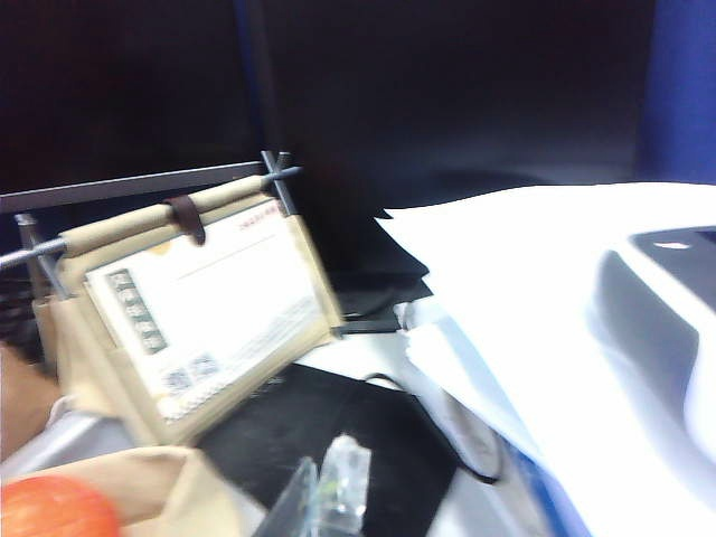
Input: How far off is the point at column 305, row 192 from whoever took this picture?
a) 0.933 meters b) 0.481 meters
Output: b)
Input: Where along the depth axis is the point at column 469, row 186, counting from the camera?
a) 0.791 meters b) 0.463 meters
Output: b)
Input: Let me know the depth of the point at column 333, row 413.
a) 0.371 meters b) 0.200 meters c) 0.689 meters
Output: a)
